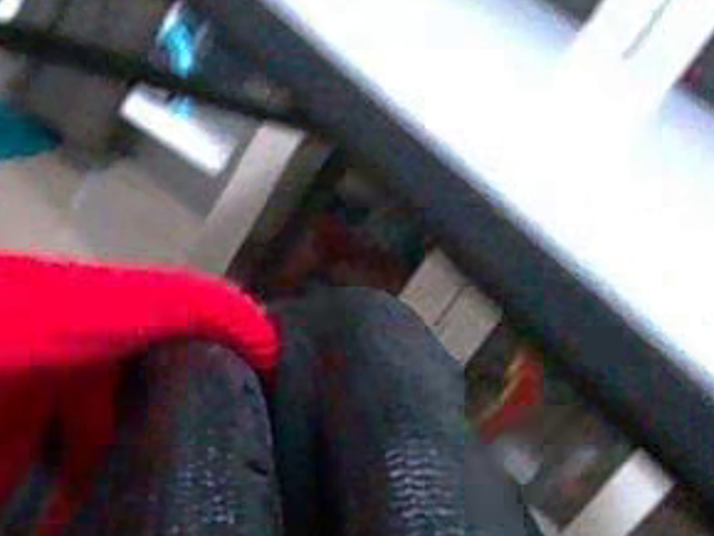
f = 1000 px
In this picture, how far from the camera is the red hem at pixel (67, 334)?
7.4cm
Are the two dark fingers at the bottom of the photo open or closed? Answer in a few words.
Nearly closed
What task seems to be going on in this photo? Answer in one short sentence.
The gripper seems to be handling a piece of red fabric.
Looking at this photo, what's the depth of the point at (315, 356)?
8.4cm
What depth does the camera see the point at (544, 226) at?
26.6cm
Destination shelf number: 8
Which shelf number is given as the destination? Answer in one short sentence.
The destination is shelf number 8.
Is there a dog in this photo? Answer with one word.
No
